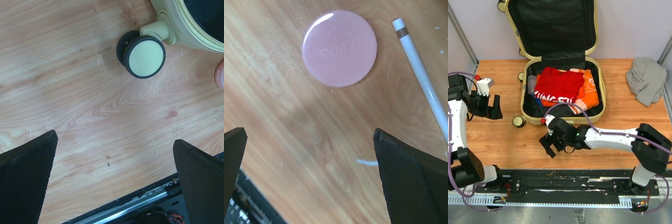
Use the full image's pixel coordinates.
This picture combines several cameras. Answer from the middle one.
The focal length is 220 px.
* **fingertip plane to the pink round disc at pixel (339, 48) (millimetres):** 52
* **the white stick at pixel (429, 91) sideways distance from gripper (millimetres):** right: 93
* **the pink round disc at pixel (339, 48) L/R:** right
